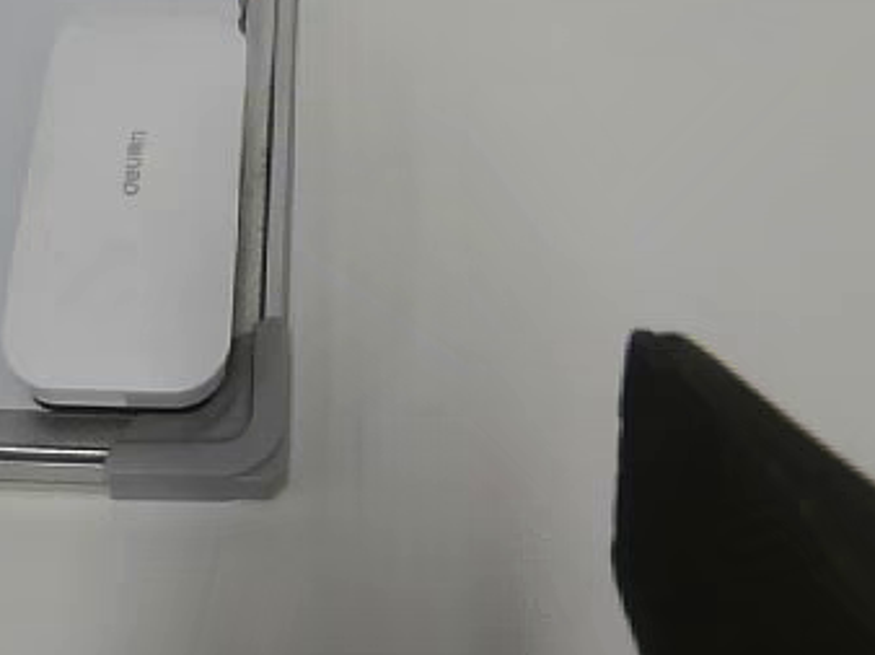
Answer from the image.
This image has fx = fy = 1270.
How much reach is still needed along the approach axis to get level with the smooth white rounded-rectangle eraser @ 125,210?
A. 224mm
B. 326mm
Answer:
A
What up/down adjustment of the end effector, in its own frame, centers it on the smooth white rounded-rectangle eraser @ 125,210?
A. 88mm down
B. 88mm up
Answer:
A
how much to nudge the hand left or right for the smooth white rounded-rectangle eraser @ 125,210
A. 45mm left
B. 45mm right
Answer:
A
